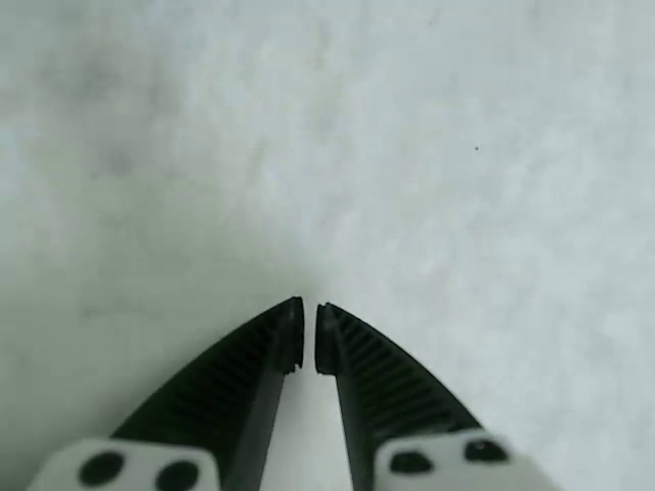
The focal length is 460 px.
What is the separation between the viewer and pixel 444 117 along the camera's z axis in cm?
14.0

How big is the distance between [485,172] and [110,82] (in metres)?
0.115

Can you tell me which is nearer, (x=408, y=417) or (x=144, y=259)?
(x=408, y=417)

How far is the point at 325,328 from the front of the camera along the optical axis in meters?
0.115

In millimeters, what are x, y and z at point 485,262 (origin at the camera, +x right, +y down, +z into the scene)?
(48, 7, 136)

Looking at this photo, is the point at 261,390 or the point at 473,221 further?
the point at 473,221

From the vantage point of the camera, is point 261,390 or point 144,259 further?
point 144,259

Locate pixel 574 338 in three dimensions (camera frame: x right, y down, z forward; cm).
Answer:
(7.2, 2.8, 13.4)

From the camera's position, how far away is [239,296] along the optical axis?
5.29 inches

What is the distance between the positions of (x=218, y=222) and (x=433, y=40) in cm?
8.6

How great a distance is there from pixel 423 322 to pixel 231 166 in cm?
7.2

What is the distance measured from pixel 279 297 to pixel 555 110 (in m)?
0.100

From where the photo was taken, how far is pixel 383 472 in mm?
72

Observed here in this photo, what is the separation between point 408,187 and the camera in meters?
0.138

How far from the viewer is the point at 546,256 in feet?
0.446

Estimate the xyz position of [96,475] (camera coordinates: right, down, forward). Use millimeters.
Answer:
(-33, 35, 69)

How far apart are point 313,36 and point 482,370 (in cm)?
11.1

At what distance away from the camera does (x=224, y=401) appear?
0.291ft

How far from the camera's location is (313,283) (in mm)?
134

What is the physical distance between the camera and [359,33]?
0.468ft

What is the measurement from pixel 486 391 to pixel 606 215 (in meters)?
0.063
